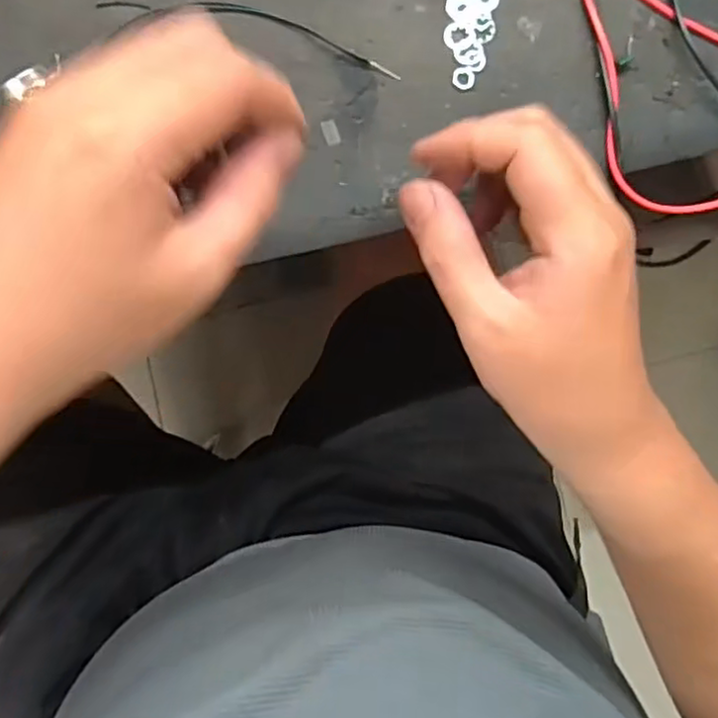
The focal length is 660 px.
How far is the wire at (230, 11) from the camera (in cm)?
34.0
